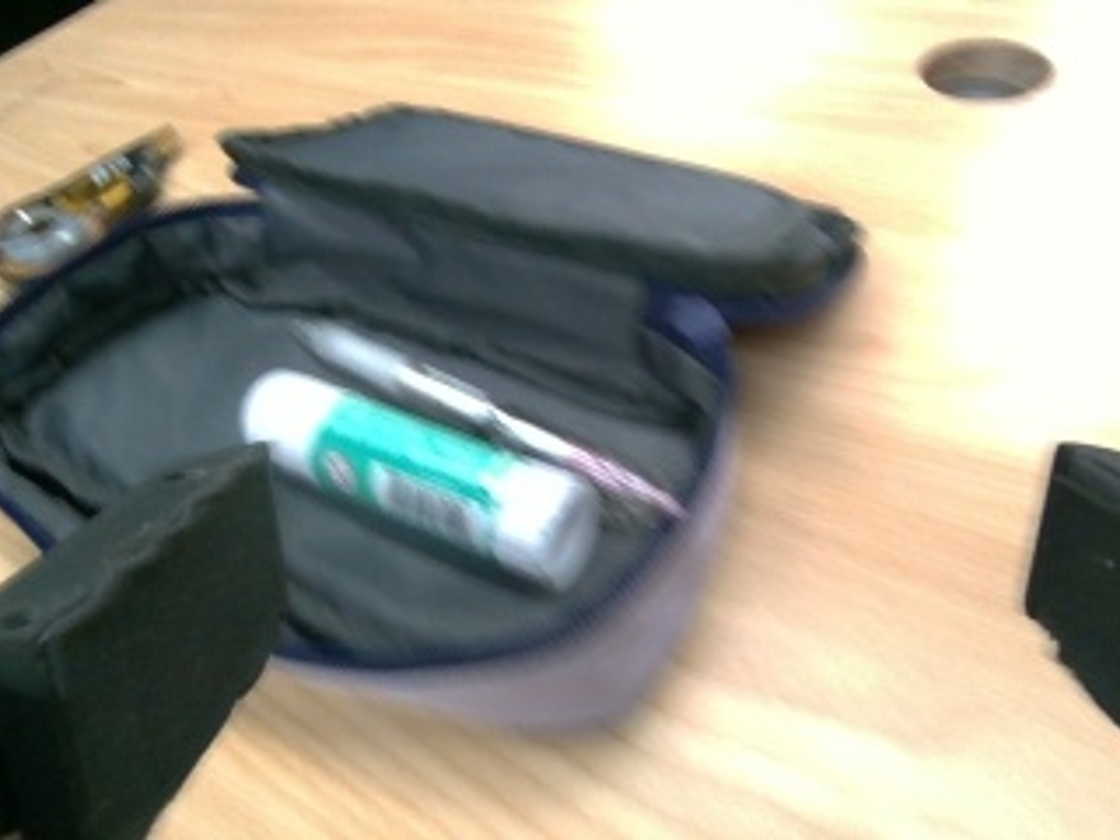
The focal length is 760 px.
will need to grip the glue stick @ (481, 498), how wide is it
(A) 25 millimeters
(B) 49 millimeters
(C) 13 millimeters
(A) 25 millimeters
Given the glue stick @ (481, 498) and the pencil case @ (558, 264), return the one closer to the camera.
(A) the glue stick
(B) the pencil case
(A) the glue stick
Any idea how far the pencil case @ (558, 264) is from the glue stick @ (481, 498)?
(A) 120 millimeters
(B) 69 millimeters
(B) 69 millimeters
